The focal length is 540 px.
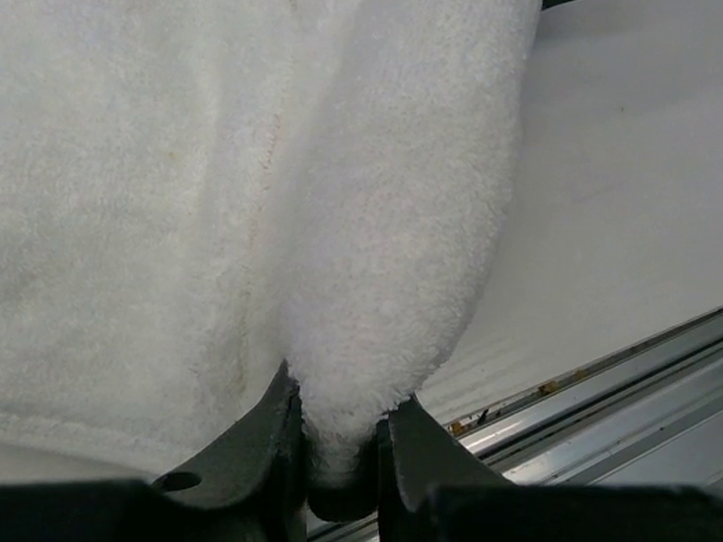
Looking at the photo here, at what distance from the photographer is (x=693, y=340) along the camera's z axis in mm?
222

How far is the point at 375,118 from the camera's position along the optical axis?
0.463 ft

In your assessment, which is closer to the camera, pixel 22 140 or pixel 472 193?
pixel 472 193

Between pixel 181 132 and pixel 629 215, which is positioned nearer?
pixel 181 132

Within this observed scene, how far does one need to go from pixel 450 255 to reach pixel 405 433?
0.147 ft

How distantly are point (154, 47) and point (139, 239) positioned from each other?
0.230 ft

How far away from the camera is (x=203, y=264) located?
0.581 feet

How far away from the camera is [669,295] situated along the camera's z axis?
0.224m

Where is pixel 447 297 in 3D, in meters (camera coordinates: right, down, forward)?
(0.019, 0.006, 0.121)

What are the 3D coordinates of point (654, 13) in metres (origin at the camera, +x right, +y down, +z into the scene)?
(0.142, -0.125, 0.257)

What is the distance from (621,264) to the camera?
0.222 meters

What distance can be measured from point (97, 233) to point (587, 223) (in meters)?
0.185

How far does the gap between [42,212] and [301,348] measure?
0.348 feet

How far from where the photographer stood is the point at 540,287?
0.693ft

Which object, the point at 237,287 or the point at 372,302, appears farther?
the point at 237,287

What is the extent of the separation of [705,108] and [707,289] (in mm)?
89

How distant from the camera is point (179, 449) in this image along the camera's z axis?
0.169 metres

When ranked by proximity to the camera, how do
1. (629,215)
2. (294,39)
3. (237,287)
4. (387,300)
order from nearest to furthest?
(387,300) → (237,287) → (294,39) → (629,215)

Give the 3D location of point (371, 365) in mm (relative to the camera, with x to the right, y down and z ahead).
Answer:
(2, 20, 113)

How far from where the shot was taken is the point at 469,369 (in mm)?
198

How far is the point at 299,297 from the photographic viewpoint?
0.426 ft

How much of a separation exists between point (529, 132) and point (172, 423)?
177 mm

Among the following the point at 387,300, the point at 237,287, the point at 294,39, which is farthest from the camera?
the point at 294,39
